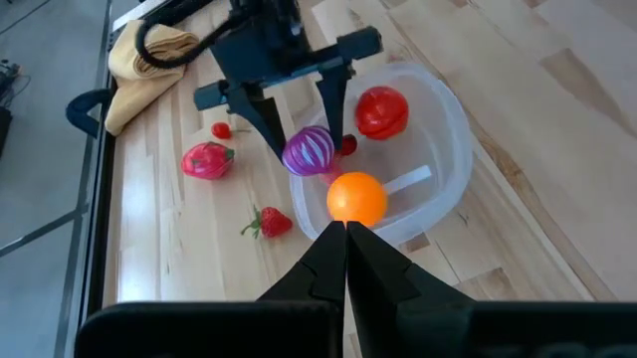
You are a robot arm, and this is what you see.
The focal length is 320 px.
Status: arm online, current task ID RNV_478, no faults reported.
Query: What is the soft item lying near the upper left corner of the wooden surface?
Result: A folded yellowish cloth
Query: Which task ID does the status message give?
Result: The task ID is RNV_478.
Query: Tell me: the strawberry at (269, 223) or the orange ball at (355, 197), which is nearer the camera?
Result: orange ball
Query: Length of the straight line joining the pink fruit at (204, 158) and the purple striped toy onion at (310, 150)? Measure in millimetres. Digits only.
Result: 177
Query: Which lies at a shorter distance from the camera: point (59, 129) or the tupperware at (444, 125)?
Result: tupperware at (444, 125)
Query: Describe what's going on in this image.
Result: A black robot gripper holds a purple striped object over a clear plastic container with colourful fruit-like items in and around it on a wooden surface, while another gripper shows at the bottom edge.
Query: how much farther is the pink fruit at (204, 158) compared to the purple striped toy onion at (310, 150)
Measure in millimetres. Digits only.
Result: 116
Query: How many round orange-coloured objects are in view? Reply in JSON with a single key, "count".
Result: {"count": 1}
